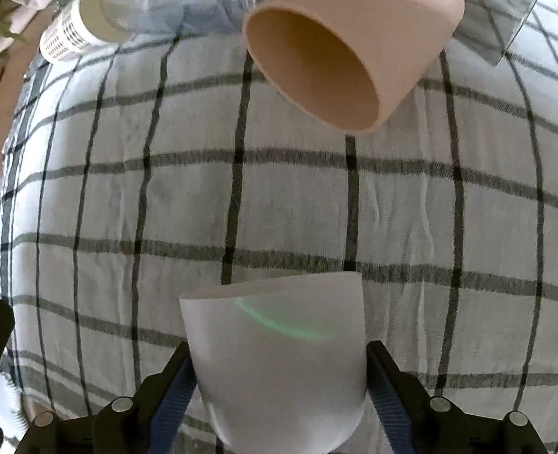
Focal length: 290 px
farther from viewpoint the checked cloth at (466, 210) vs the peach cup at (352, 34):
checked cloth
distance from the white cup at (276, 362) to the checked cloth at (466, 210) (cm):
11.6
Euclidean the peach cup at (352, 34)–point (322, 221) (cm):
8.5
the white cup at (276, 362) distance to camera (cm):
7.5
farther of point (258, 299) and point (72, 313):
point (72, 313)
point (322, 221) depth value (cm):
13.7
